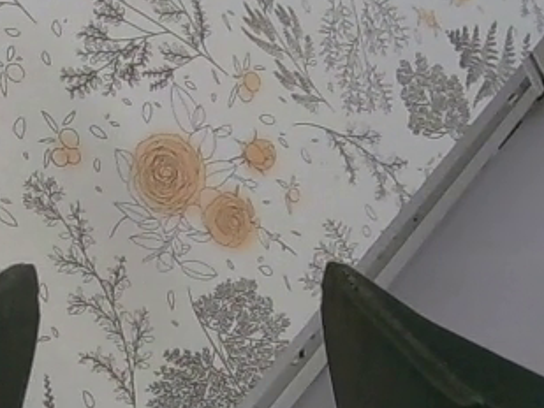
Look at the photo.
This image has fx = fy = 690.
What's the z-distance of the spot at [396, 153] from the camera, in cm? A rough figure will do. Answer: 42
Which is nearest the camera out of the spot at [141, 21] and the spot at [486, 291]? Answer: spot at [141, 21]
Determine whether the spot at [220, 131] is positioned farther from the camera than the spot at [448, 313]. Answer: no
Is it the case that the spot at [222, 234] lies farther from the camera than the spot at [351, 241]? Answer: no
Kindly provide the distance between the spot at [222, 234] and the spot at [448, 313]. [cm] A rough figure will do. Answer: 15
